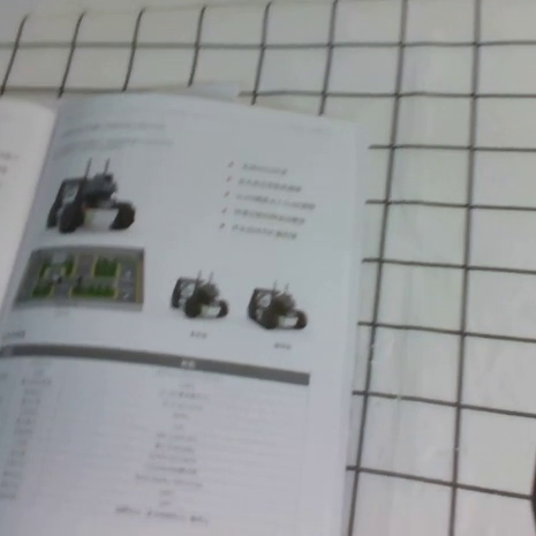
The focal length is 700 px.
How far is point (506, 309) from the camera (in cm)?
39.3
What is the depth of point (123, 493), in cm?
34.9
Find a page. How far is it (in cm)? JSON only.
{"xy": [163, 329], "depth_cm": 38.5}
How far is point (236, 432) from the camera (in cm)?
36.5
